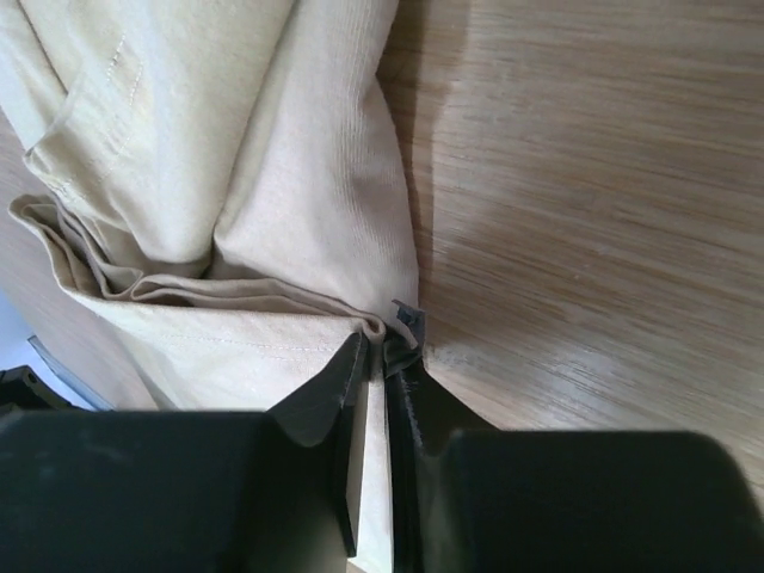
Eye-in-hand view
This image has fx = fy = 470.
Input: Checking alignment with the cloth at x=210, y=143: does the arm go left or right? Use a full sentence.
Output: From the hand's current position, the cloth at x=210, y=143 is to the left.
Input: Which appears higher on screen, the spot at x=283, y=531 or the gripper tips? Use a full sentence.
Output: The gripper tips are higher in the photo.
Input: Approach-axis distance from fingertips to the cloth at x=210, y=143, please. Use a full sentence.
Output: The cloth at x=210, y=143 lies ahead of the gripper tips, along the gripper axis, by 2.4 cm.
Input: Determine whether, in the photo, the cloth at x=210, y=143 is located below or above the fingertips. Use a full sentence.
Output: In the photo, the cloth at x=210, y=143 is above the fingertips.
